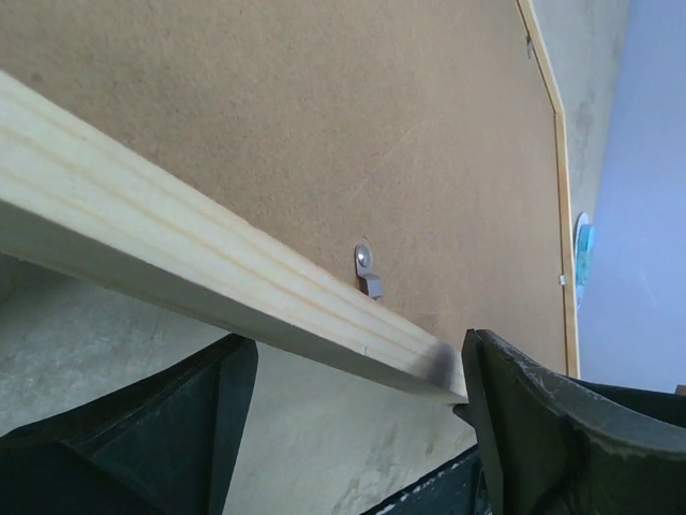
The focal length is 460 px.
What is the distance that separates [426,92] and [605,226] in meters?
0.664

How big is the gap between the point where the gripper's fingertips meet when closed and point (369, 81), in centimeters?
9.0

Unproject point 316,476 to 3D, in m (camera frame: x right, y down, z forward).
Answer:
(-0.015, 0.132, 0.278)

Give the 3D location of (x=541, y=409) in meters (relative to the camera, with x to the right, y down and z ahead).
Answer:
(0.037, 0.028, 0.083)

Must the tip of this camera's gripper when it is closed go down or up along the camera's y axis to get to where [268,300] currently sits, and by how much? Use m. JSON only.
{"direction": "up", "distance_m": 0.018}

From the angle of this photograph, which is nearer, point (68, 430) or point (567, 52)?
point (68, 430)

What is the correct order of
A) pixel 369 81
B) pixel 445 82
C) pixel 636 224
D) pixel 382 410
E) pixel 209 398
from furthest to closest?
pixel 636 224, pixel 382 410, pixel 445 82, pixel 369 81, pixel 209 398

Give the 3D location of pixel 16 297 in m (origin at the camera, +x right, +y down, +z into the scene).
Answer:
(-0.102, 0.013, 0.152)

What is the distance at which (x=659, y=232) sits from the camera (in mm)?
676

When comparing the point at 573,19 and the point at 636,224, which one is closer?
the point at 573,19

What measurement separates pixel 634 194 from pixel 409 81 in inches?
26.84

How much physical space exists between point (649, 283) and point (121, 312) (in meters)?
0.758

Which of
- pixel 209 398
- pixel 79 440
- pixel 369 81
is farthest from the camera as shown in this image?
pixel 369 81

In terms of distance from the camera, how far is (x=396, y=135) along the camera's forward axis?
17.5 cm

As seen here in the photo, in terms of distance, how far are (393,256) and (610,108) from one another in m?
0.719

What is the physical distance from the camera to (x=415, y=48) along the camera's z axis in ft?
0.643

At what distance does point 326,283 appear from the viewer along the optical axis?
0.342 feet

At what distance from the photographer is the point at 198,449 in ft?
0.347

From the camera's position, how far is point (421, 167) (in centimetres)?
19.0

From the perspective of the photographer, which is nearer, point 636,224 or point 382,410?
point 382,410

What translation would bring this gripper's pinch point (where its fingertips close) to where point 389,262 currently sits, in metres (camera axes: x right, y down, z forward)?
(0.011, -0.025, 0.014)

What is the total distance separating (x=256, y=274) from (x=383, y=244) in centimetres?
7.9

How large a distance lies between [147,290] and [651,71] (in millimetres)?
878

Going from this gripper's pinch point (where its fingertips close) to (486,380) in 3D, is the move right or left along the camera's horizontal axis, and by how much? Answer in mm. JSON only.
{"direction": "right", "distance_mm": 35}

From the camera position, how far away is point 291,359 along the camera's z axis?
24.8 centimetres

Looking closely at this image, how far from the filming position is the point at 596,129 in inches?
25.65

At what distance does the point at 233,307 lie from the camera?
87 mm
